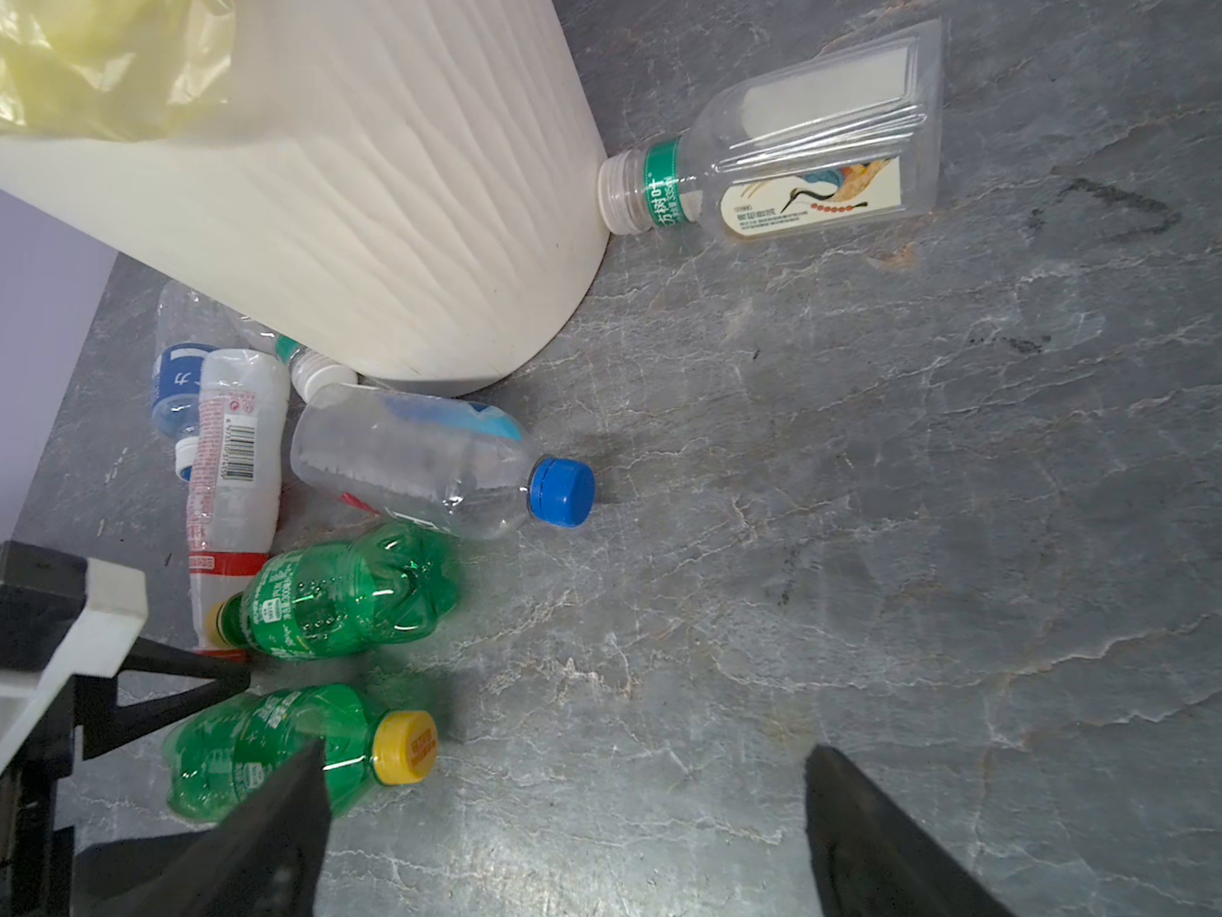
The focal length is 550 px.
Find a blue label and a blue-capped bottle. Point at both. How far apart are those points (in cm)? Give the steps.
Blue label: pixel (179, 362), depth ≈ 40.7 cm
Blue-capped bottle: pixel (437, 462), depth ≈ 27.0 cm
Gap in the image plane ≈ 23.1 cm
Depth gap = 40.7 - 27.0 = 13.7 cm
Straight-line distance = sqrt(gap in the image plane^2 + depth gap^2) = sqrt(23.1^2 + 13.7^2) = 26.9 cm
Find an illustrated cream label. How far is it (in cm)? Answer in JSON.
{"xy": [762, 208], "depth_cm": 27.0}
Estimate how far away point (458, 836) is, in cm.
28.1
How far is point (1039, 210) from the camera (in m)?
0.248
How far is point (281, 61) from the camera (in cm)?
16.7
